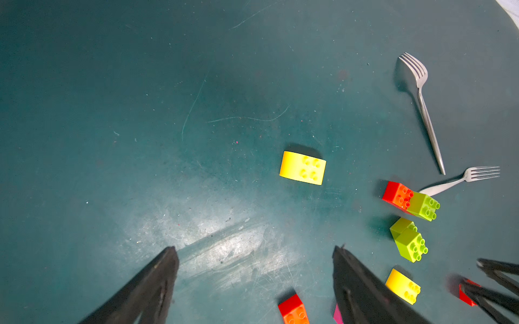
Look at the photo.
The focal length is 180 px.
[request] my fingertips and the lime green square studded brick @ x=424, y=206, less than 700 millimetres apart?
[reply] Yes
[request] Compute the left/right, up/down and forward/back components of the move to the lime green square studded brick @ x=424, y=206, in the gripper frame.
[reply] 254 millimetres to the right, 99 millimetres down, 150 millimetres forward
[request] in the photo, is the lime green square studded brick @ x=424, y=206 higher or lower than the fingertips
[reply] Higher
